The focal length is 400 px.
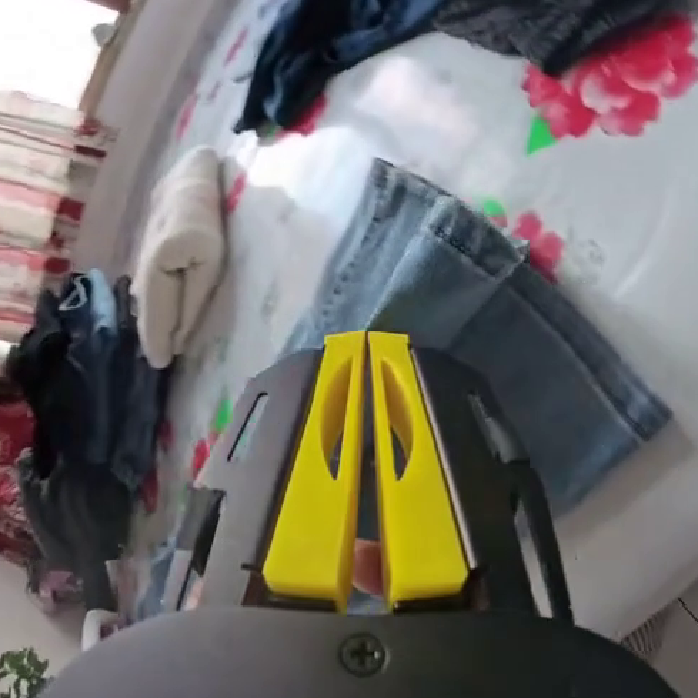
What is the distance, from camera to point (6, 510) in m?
1.15

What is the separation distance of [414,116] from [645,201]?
229 mm

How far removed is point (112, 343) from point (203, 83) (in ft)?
3.32

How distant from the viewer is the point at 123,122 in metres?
1.32

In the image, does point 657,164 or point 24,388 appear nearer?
point 657,164

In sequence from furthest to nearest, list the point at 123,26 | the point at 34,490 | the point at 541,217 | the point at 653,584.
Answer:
the point at 123,26 → the point at 34,490 → the point at 541,217 → the point at 653,584

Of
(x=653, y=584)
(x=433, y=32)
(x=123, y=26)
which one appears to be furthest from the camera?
(x=123, y=26)

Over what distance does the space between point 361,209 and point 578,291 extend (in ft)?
0.69

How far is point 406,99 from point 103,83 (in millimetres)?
1539

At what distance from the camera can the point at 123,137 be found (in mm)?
1353

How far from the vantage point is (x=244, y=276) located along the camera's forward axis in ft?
1.76

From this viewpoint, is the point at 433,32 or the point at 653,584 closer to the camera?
the point at 653,584

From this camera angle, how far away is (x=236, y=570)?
0.06 metres

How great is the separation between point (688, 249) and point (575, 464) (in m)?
0.12

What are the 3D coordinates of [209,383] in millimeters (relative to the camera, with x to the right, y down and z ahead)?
(-207, 51, 574)

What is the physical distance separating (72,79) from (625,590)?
208.5cm

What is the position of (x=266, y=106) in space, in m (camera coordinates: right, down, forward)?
(-0.126, -0.363, 0.536)

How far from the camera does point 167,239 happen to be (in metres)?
0.54

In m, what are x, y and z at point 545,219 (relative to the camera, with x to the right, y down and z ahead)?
(0.122, -0.081, 0.226)

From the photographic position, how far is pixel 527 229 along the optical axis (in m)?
0.24

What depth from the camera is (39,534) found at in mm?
735

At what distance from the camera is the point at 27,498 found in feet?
2.41

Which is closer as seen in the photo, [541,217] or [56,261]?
[541,217]
